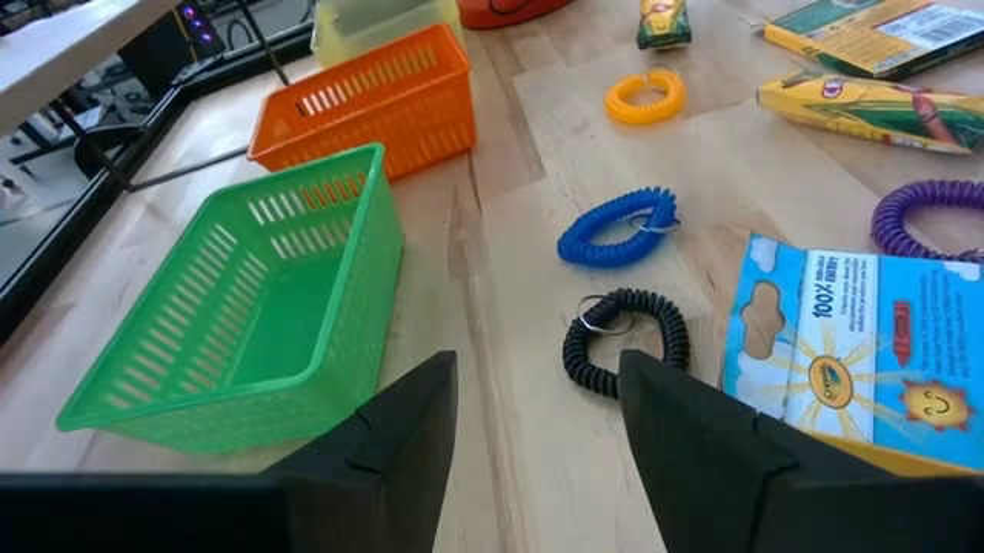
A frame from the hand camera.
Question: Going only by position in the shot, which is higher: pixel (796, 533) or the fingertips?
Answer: The fingertips.

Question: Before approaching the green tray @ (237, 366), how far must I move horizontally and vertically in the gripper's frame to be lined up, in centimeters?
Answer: Left 14.5 centimeters, down 7.4 centimeters.

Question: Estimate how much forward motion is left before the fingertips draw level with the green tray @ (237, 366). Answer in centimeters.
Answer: 13.0 centimeters.

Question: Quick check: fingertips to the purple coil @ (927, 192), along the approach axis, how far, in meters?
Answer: 0.107 meters.

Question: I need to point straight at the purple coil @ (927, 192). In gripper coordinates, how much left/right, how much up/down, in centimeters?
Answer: Right 16.7 centimeters, up 2.0 centimeters.

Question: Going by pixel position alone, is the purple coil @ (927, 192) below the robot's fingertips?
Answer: No.

